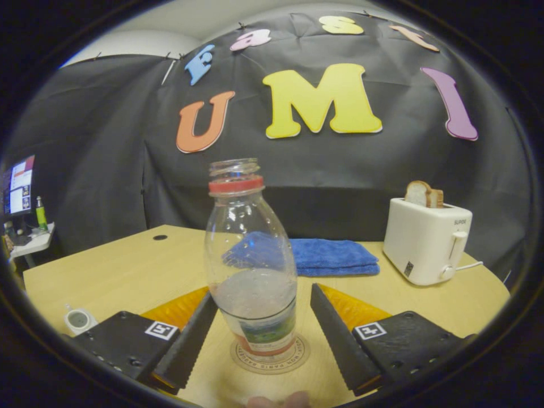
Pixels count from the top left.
Question: Of the two, the surface at (238, 323) and the surface at (357, 271), which one is farther back?
Answer: surface at (357, 271)

Question: Please tell me the depth of the surface at (414, 249) as seen from the camera. In inches, please. Leave out the unit.
Answer: 10.2

Question: Find the distance between the surface at (193, 321) and the camera. In inches, please. Leave out the unit.
Answer: 3.0

Question: Work out how far the surface at (236, 256) is from the camera's viewpoint. In inches, please. Leave out the unit.
Answer: 3.7

Question: The surface at (230, 306) is how far from the camera, in inches? Leave out the unit.
Answer: 3.8

Question: what depth is the surface at (329, 268) at
In inches, please. Leave out the unit.
Answer: 13.6

Question: Distance, the surface at (236, 256) to the surface at (230, 306), in inches? Leave out the unit.
Answer: 1.7

